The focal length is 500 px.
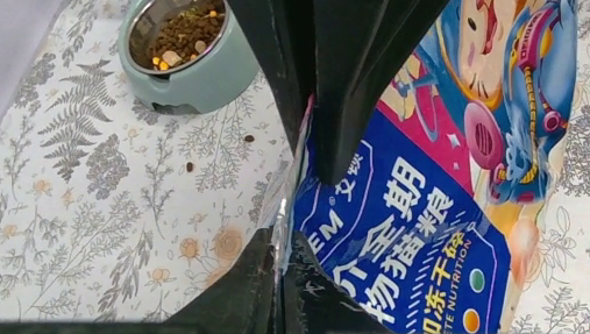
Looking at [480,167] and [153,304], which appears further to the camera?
[153,304]

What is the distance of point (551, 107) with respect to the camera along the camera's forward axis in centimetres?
28.8

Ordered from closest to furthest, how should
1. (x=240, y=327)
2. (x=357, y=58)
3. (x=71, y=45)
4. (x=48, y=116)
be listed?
(x=240, y=327), (x=357, y=58), (x=48, y=116), (x=71, y=45)

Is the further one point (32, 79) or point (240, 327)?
point (32, 79)

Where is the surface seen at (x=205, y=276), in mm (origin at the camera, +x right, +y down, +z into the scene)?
(-81, 99, 450)

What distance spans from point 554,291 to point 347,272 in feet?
0.843

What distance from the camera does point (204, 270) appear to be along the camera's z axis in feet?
1.482

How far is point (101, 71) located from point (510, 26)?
47.9cm

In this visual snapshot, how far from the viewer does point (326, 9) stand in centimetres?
10.1

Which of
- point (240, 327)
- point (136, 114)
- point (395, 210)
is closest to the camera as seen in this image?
point (240, 327)

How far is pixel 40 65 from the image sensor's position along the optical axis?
629 mm

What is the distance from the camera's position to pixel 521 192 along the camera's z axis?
26.5 centimetres

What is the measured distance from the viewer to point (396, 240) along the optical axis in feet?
0.632

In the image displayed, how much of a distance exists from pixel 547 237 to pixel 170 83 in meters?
0.360

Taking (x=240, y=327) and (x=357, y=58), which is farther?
(x=357, y=58)

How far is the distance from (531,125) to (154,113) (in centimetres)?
39.0

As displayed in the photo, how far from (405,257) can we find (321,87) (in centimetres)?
10.6

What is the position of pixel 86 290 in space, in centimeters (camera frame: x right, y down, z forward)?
(-20.3, 12.0, 47.9)

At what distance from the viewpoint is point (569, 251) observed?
373 millimetres

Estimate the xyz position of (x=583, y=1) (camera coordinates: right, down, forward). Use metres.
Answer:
(0.257, -0.147, 0.451)

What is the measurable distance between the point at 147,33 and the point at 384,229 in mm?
441

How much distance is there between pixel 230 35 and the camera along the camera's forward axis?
1.613 feet

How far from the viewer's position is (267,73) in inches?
5.01
